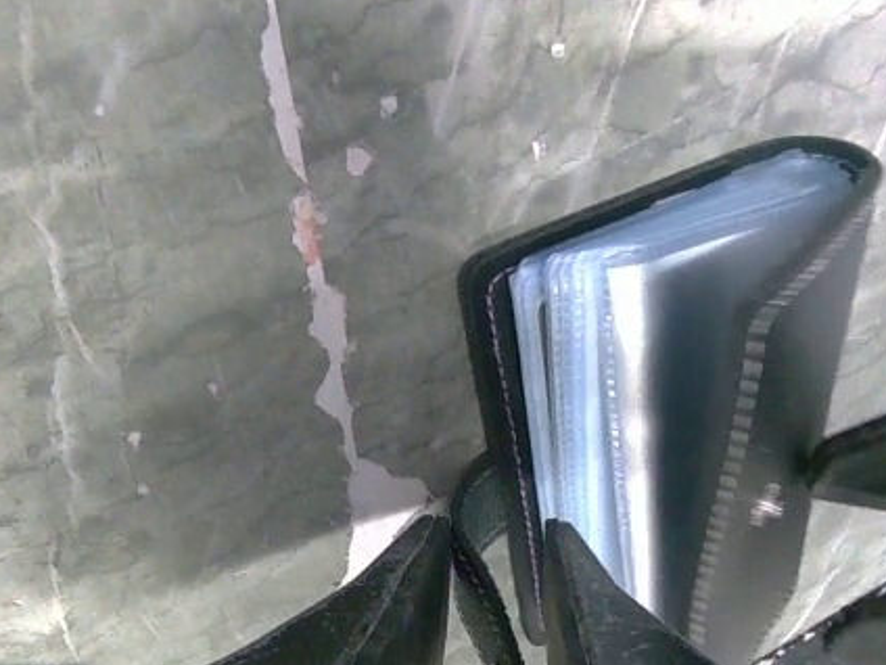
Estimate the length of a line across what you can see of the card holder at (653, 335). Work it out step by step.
Actual size ≈ 7.0 cm
Edges: (468, 345), (824, 420)
Apparent size = sqrt((824 - 468)^2 + (420 - 345)^2) = 364 px
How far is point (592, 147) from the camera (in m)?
0.137
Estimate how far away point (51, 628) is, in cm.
12.8
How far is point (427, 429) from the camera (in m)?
0.150
